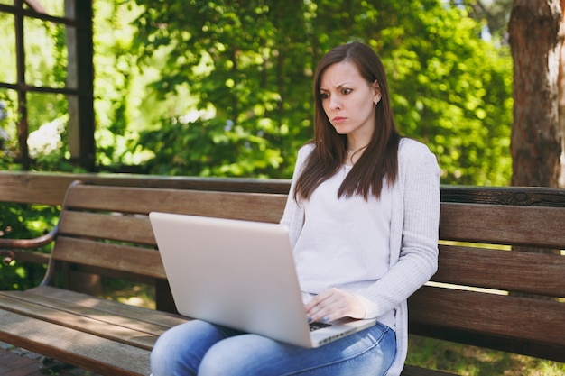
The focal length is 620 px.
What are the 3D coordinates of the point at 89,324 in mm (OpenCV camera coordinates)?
(-800, 566, 2568)

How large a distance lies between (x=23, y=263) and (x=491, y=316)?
326cm

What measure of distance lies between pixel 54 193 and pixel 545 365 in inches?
114

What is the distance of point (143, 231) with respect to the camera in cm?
314

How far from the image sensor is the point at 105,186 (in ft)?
11.3

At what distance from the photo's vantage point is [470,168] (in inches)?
299

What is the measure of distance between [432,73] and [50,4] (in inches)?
159

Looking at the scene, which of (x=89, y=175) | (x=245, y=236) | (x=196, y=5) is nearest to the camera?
(x=245, y=236)

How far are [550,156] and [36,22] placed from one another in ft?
14.3

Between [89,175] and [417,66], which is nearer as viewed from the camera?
[89,175]

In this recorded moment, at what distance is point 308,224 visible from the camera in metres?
2.11

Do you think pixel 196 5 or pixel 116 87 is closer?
pixel 196 5

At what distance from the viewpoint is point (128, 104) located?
575 cm

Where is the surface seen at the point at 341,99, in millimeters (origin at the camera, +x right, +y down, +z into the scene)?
(202, -302, 2115)

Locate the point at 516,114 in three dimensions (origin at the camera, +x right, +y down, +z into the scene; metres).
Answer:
(1.25, -0.39, 3.30)

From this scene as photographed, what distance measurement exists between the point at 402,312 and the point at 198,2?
3.20 metres

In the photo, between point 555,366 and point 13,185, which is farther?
point 13,185

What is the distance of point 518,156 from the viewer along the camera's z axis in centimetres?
329

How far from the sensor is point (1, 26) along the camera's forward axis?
5926mm

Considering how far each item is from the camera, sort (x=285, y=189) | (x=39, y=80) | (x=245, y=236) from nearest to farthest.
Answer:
(x=245, y=236) < (x=285, y=189) < (x=39, y=80)

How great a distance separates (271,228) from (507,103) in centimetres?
674

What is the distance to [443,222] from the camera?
2221 millimetres

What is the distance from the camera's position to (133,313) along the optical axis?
2.78 meters
